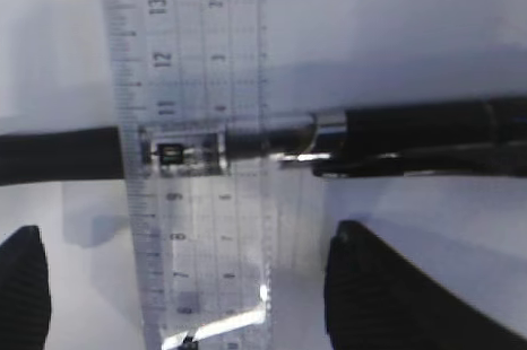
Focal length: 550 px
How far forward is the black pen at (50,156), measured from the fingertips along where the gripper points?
I'd say 7 millimetres.

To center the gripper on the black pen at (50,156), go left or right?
Easy: left.

